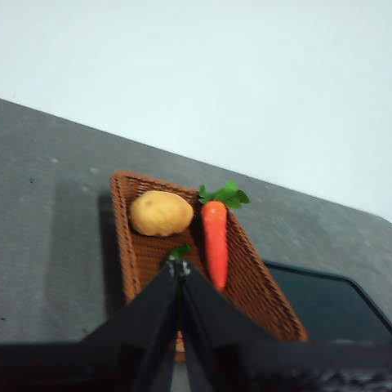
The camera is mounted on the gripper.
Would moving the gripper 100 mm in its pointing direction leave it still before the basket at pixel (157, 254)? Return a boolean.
true
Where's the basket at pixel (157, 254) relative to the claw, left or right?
left
